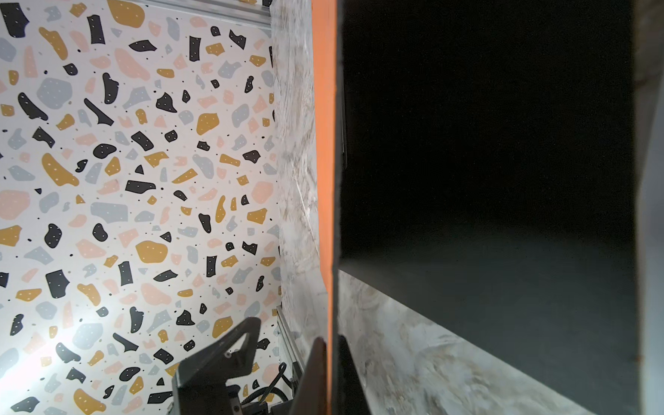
How far does the surface at (x=495, y=163) sit from the surface at (x=237, y=83)? No need to be exact.
Answer:
26 inches
How far is the surface at (x=495, y=163) from where the picture was taken? No need to be exact.
Answer:
5 inches
how far behind the surface at (x=585, y=328), depth-wise, is the surface at (x=507, y=222)? No need to be exact.
Answer:
1 inch
What distance separates the surface at (x=623, y=10) from the camera? No need to be exact.
Answer:
3 inches
